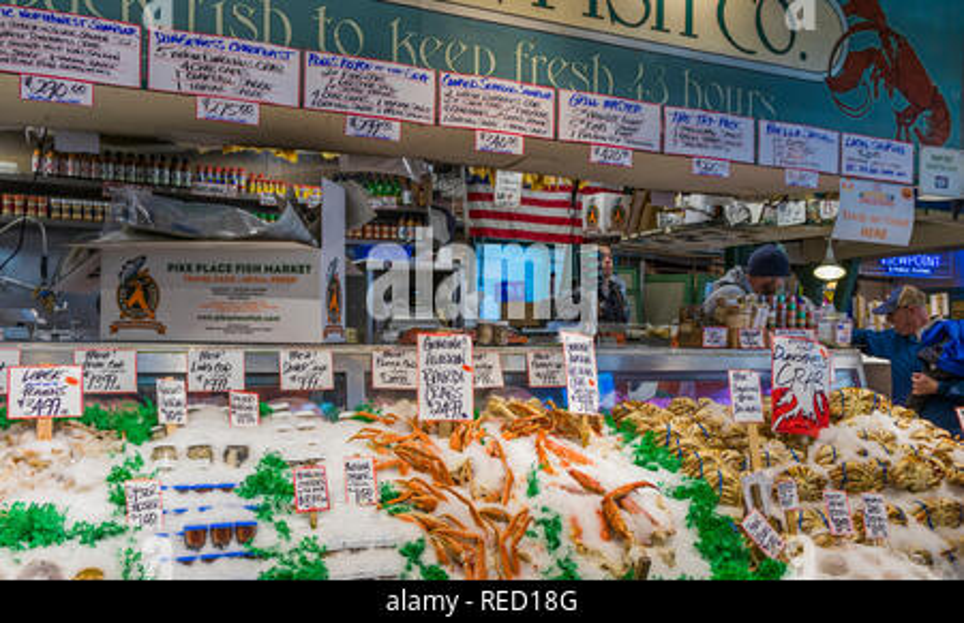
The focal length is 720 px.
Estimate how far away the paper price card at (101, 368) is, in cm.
183.3
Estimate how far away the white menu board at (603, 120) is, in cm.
231.2
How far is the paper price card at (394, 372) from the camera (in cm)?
203.8
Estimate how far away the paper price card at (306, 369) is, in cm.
197.9
